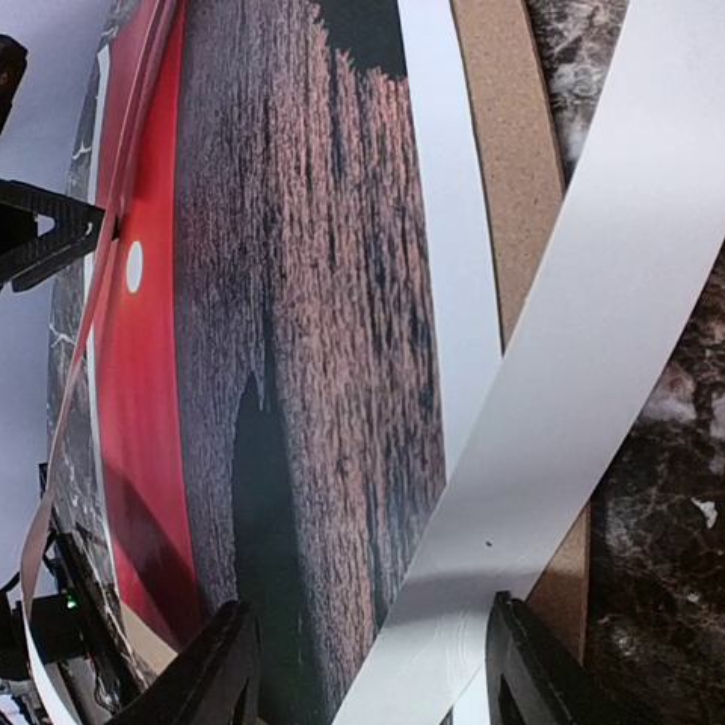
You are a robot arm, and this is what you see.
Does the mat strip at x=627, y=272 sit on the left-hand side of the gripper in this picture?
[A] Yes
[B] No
[B]
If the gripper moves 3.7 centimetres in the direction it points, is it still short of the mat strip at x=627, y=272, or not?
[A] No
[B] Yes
[A]
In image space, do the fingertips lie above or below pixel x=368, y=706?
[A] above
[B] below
[A]
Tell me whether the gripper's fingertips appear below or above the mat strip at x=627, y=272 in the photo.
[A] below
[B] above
[A]
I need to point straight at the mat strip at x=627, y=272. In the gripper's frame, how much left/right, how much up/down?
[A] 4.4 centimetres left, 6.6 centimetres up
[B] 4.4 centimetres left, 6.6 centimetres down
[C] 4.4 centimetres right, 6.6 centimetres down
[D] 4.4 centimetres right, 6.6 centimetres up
[D]
